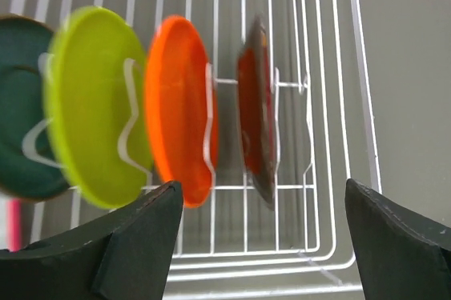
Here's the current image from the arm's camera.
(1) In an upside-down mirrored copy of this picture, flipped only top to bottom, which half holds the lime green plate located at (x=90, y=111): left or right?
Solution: Left.
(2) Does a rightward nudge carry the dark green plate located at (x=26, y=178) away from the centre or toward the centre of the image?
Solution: Toward the centre.
